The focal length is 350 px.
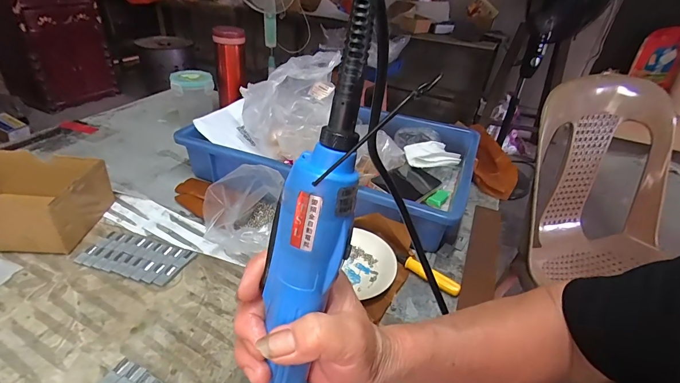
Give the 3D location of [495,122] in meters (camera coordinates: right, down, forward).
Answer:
(0.989, -0.440, 2.238)

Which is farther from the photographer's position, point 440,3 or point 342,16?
point 342,16

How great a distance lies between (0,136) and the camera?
79.22 inches

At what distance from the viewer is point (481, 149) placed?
66.0 centimetres

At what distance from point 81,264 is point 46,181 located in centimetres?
13.7

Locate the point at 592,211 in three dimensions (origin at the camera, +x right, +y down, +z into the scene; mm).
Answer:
(1504, 121, 2090)

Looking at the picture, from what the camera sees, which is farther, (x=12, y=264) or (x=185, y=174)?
(x=185, y=174)

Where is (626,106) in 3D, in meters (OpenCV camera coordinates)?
(0.633, -0.188, 0.775)

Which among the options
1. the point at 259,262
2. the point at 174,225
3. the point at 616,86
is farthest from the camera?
the point at 616,86

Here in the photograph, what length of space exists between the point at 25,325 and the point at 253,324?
0.31 m

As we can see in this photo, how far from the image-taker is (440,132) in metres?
0.64

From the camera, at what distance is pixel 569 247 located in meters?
0.91

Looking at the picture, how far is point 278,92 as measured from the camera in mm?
610

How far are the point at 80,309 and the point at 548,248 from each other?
95.3cm

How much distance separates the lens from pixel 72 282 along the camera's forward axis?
39.8cm

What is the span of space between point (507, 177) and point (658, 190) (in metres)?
0.66

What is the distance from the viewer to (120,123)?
73.0 centimetres

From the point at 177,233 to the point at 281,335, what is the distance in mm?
350

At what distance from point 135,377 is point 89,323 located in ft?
0.31

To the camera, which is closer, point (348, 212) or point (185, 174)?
point (348, 212)

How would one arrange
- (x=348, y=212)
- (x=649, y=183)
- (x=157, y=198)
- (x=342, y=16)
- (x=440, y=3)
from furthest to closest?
(x=342, y=16)
(x=440, y=3)
(x=649, y=183)
(x=157, y=198)
(x=348, y=212)

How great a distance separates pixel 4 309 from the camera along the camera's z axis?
0.36 m

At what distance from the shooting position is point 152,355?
0.33 m
